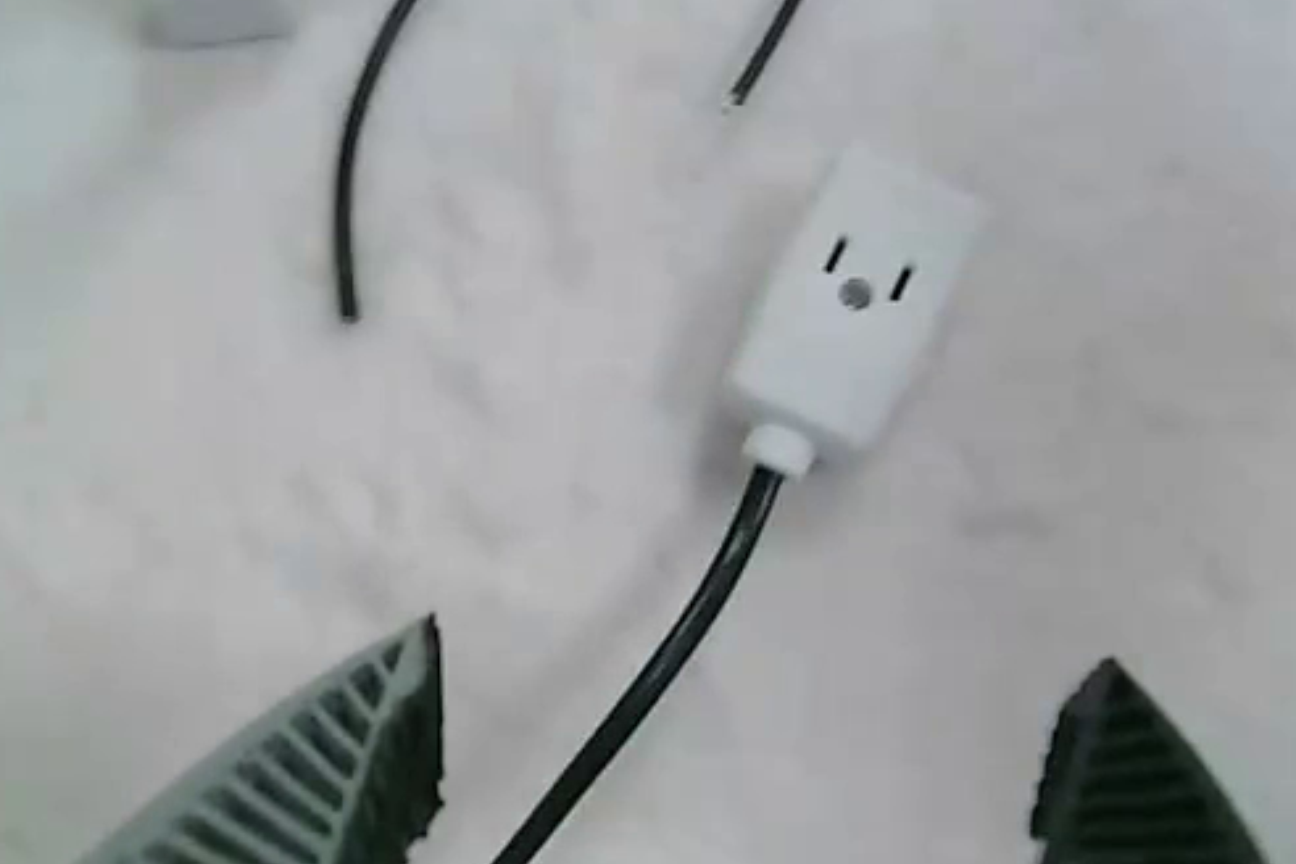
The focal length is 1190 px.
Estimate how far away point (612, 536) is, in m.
0.225
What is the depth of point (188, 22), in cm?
25.9
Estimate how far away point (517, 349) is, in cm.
23.6
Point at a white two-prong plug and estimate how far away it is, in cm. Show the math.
Position in the image: (846, 317)
Edges: (773, 467), (919, 175)
Apparent size = sqrt((919 - 773)^2 + (467 - 175)^2) = 326 px
True size: about 6.2 cm
Depth = focal length * true size / apparent size = 1190 * 6.2 / 326 = 22.6 cm
